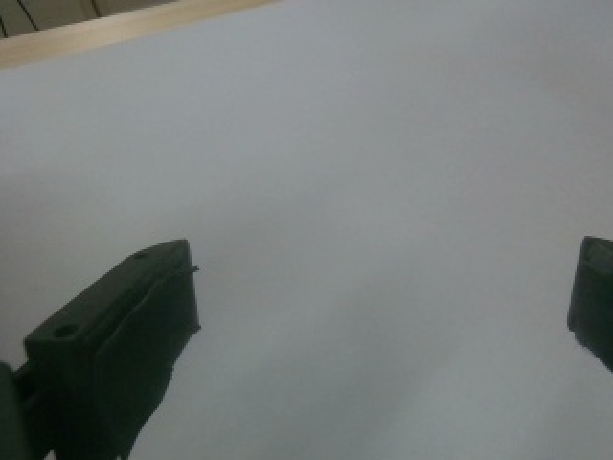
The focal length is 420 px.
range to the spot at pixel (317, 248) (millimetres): 215
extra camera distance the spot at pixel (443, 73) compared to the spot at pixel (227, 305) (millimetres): 126
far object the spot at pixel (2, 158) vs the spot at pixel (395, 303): spot at pixel (2, 158)
